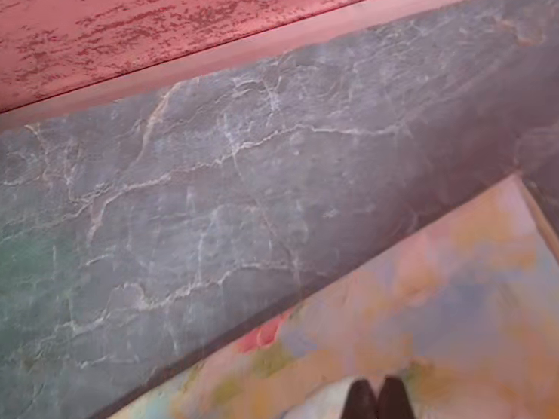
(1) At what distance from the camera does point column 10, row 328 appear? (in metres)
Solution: 0.406
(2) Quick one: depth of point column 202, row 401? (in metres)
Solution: 0.283
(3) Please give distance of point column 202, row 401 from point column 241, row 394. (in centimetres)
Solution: 2.4
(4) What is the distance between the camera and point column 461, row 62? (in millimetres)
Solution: 242
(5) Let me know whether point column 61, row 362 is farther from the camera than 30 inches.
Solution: nope
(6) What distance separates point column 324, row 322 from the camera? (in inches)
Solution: 9.9
